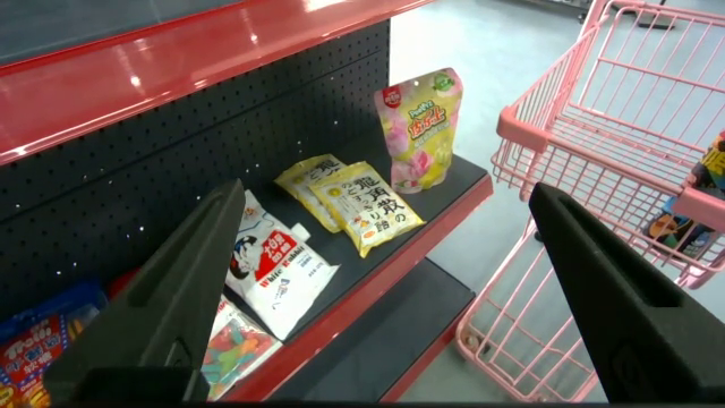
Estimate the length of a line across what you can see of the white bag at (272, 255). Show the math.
True span: about 11.6 cm
Endpoints: (240, 294), (292, 233)
Span in pixels = sqrt((292 - 240)^2 + (294 - 233)^2) = 80 px
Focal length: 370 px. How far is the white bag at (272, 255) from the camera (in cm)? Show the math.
Distance = focal length * true span / span in pixels = 370 * 11.6 / 80 = 53.6 cm
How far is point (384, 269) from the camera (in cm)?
58.5
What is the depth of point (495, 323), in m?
0.878
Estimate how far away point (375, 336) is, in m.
0.884
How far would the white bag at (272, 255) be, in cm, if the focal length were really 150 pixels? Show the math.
Distance = focal length * true span / span in pixels = 150 * 11.6 / 80 = 21.8 cm
